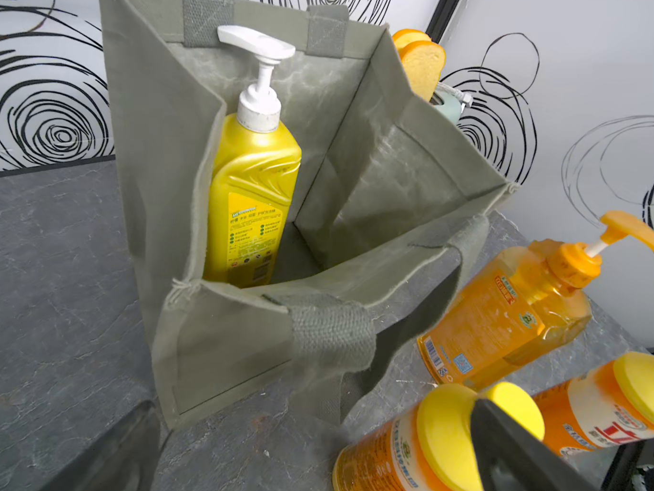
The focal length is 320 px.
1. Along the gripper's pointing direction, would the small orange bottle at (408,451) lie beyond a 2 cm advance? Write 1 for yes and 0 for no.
1
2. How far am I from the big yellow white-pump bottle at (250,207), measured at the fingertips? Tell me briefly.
Around 23.3 cm to the big yellow white-pump bottle at (250,207).
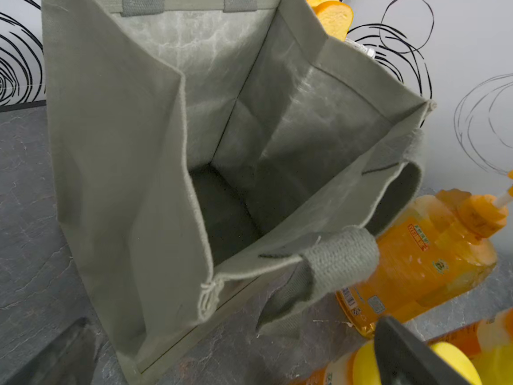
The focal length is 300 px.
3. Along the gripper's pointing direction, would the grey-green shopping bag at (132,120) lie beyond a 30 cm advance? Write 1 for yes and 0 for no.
0
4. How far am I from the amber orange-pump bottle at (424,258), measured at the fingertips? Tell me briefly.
Around 29.5 cm to the amber orange-pump bottle at (424,258).
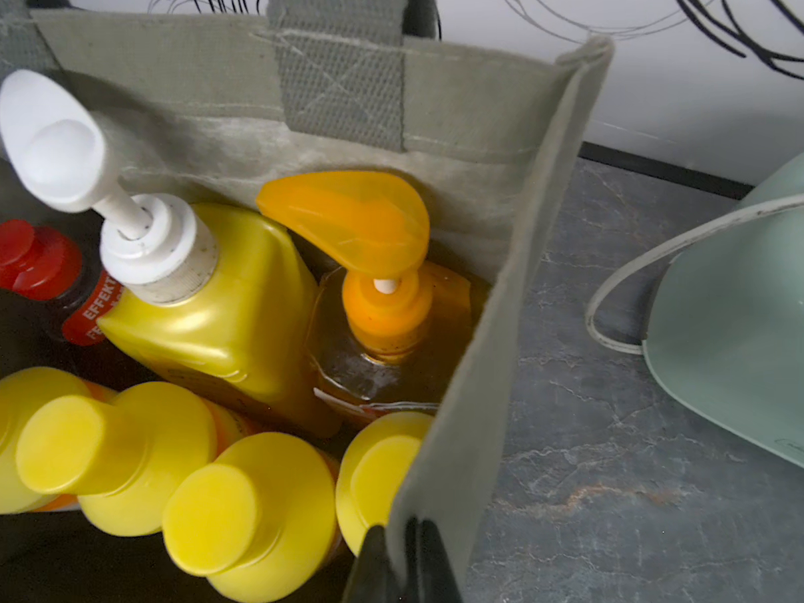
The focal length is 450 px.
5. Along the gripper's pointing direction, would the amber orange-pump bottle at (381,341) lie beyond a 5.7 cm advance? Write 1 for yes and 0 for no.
1
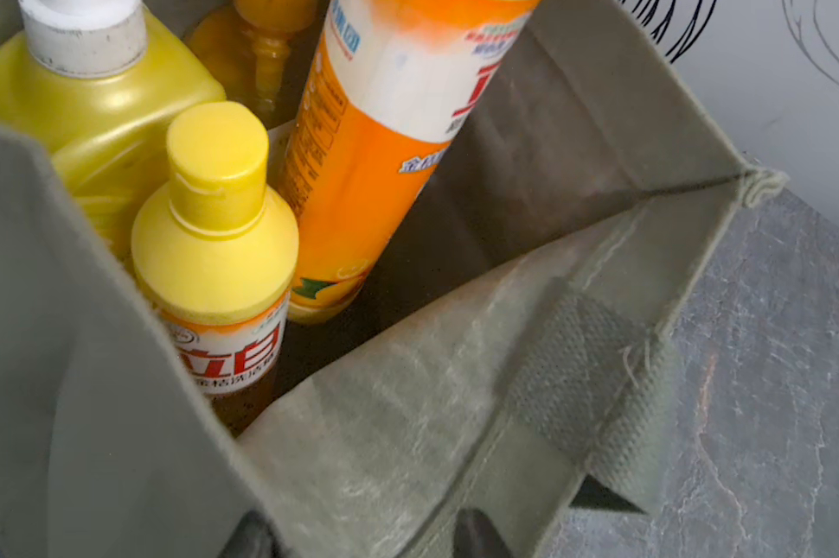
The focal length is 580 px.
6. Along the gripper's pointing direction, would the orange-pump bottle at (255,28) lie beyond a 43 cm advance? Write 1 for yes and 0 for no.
0
